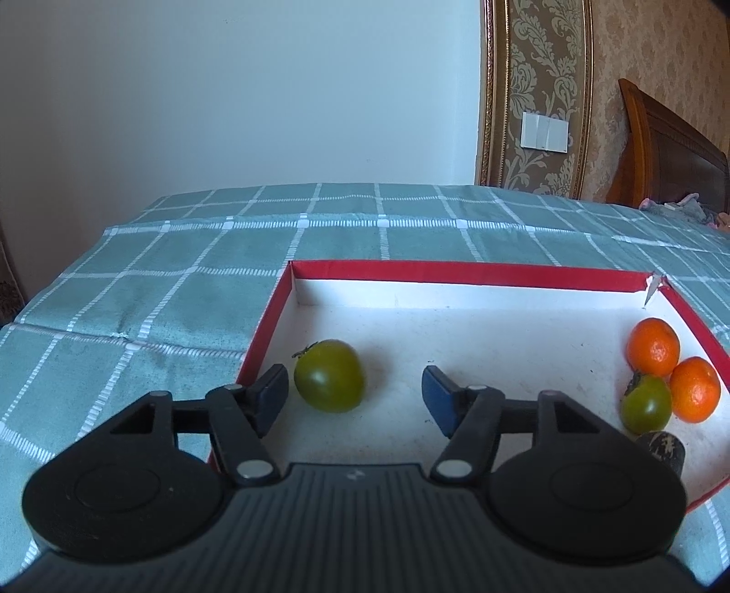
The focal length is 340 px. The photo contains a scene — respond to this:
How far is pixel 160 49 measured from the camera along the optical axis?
48.8 centimetres

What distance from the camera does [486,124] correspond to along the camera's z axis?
65.2cm

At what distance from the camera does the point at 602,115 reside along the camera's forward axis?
0.78 metres

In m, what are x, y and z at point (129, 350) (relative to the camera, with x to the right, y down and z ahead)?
(-0.159, 0.043, 0.198)

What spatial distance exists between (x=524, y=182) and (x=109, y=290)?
34.61 inches

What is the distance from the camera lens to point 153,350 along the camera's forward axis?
7.91 inches

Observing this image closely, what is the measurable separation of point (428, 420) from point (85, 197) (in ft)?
2.77

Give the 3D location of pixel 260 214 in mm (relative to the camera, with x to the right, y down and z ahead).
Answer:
(-121, -95, 419)

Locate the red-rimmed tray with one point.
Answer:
[456,272]

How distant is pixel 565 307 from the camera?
23.0 centimetres

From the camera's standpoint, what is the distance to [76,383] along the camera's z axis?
167mm

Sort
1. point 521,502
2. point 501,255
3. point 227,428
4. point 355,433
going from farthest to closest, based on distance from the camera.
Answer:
point 501,255
point 355,433
point 227,428
point 521,502

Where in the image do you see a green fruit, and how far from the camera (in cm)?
[330,375], 15.1 cm

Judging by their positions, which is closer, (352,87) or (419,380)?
(419,380)

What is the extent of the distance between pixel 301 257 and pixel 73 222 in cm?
71.4

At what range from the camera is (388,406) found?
0.17m

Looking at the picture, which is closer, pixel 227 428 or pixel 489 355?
pixel 227 428

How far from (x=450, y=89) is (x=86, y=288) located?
2.617 ft

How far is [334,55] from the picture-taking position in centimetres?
58.9
